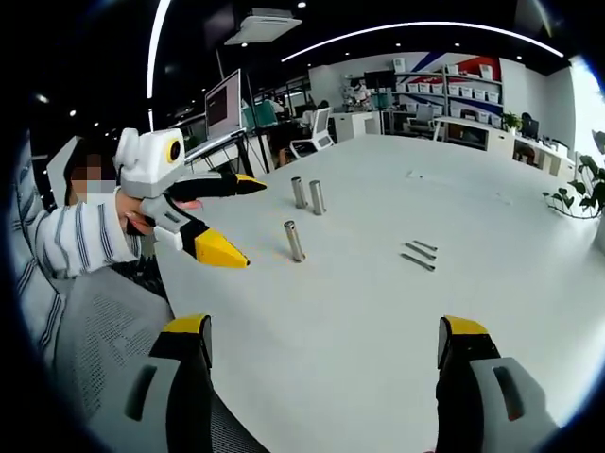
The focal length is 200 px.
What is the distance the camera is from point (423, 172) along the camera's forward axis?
0.490m

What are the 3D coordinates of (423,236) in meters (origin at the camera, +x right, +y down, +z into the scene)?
(0.168, 0.008, 0.282)

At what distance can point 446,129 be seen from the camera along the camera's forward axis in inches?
137.09

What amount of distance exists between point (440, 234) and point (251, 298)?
0.295 metres

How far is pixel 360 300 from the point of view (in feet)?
0.705

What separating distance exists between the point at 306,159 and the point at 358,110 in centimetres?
410.3

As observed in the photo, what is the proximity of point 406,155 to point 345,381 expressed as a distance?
0.716m

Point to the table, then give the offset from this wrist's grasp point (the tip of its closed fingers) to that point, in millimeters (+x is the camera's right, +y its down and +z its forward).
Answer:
(378, 198), offset (129, -130, 276)

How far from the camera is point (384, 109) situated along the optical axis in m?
3.448

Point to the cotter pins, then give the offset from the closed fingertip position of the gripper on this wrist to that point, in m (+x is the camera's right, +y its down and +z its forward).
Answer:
(421,252), offset (0.145, -0.032, 0.129)

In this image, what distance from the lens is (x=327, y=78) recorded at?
15.540 feet

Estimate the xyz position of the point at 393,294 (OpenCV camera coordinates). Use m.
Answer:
(0.091, 0.074, 0.212)

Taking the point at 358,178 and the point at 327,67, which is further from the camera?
the point at 327,67

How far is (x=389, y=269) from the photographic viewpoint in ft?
0.800

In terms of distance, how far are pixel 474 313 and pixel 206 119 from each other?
1130 millimetres

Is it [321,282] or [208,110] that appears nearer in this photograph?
[321,282]

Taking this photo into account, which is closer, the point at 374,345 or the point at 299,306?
the point at 374,345

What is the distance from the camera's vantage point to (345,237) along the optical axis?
1.031 ft

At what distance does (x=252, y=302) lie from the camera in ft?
0.777
